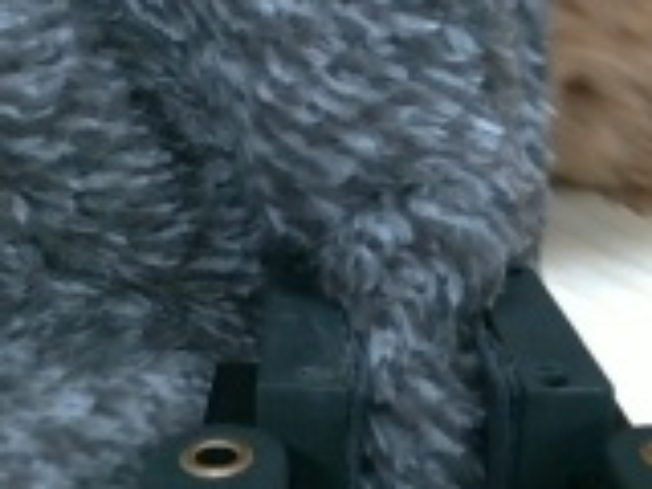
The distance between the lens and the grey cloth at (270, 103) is 90 millimeters.
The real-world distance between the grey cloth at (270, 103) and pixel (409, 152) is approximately 15 millimeters.
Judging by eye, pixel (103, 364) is 102 millimeters from the camera.
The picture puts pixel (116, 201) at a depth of 104 millimeters.
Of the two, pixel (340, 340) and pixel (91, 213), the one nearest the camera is pixel (340, 340).
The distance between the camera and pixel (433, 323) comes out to 85 millimeters.
